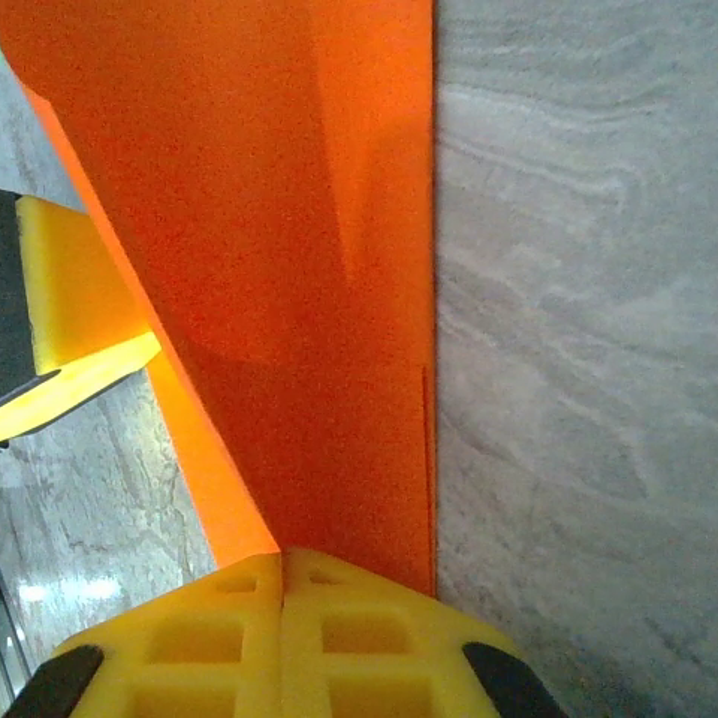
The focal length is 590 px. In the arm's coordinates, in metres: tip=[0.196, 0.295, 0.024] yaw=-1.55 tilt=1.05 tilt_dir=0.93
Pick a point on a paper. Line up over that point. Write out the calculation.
Paper: at (289, 255)
Spot straight below the gripper: (330, 570)
Gap right in the picture ≈ 0.007 m (measured parallel to the ground, though from here the point appears left of the landing spot)
Gap up in the picture ≈ 0.052 m
Picture right, in the arm's axes = (cos(yaw), sin(yaw)) = (cos(-1.55), sin(-1.55)) = (0.021, -1.000)
Picture up, in the arm's axes = (-sin(yaw), cos(yaw)) = (1.000, 0.021)
Move = gap right × picture right + gap up × picture up = 0.007 × (0.021, -1.000) + 0.052 × (1.000, 0.021) = (0.052, -0.006) m
Goal = tip + move = (0.196, 0.295) + (0.052, -0.006) = (0.248, 0.289) m
Length of the move = √(0.052² + (-0.006)²) = 0.052 m
Lined up to begin with (within 0.02 m)? 0.052 ≥ 0.02, so no
